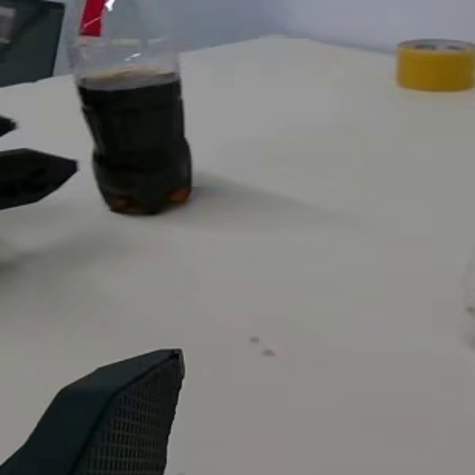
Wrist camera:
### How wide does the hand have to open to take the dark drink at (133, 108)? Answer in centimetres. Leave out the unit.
5.1

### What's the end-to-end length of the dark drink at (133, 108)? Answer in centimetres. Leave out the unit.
8.0

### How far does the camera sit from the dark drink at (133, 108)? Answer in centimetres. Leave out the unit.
33.5

